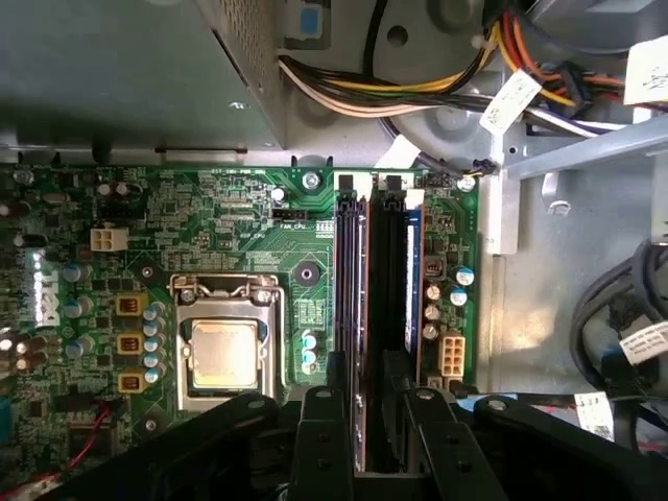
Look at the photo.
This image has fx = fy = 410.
- Which thirds line would the square silver processor socket have to cross the centre of the frame to reach: right or left?
A) right
B) left
- A)
- If the left and right halves of the photo were swapped, would the square silver processor socket end up in the left half?
A) no
B) yes
- A)
